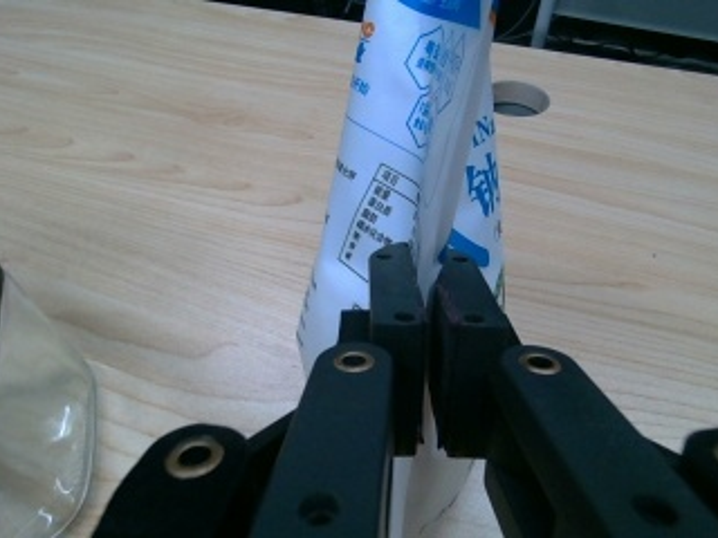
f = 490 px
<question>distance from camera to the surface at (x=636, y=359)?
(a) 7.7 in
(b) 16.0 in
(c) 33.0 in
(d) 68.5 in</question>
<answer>a</answer>
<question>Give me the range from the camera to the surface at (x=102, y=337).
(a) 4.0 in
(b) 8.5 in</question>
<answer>b</answer>
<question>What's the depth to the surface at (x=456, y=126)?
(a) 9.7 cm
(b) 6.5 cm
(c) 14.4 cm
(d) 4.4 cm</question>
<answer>a</answer>
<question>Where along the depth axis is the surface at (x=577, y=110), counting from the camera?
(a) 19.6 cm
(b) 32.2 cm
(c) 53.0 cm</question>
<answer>b</answer>
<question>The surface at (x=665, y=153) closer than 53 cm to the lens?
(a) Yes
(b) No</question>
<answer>a</answer>
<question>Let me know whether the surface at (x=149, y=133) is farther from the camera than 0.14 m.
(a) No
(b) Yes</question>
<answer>b</answer>
